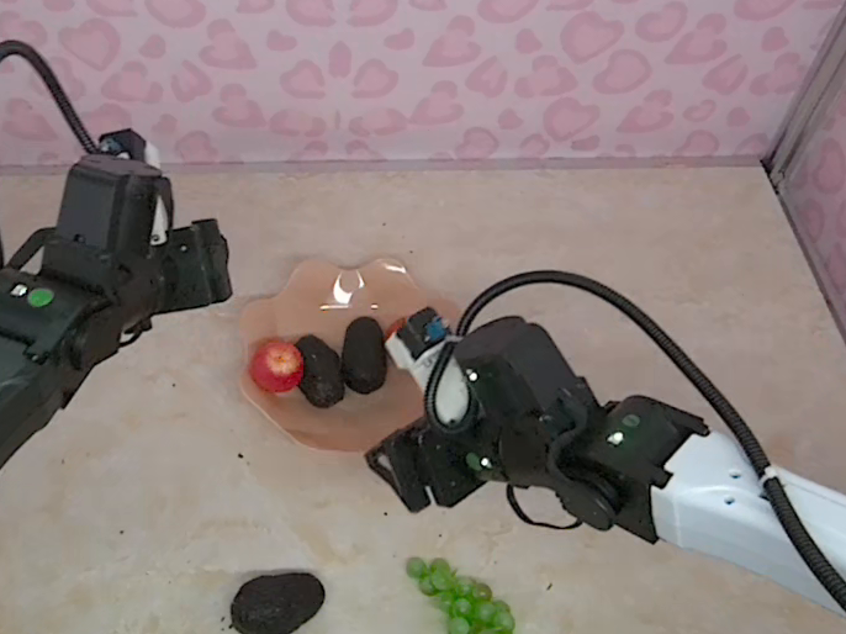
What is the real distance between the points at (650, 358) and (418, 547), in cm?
37.6
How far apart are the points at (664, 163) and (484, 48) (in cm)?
32.6
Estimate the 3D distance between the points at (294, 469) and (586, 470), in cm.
41.9
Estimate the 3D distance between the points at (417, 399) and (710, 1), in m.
0.58
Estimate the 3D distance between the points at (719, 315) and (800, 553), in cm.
65.7
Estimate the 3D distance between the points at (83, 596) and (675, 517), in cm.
56.4
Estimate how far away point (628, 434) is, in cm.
59.3
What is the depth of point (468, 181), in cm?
122.4
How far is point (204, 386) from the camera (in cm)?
102.5
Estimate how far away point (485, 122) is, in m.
1.22
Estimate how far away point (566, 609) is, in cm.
86.3
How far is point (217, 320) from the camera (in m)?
1.08
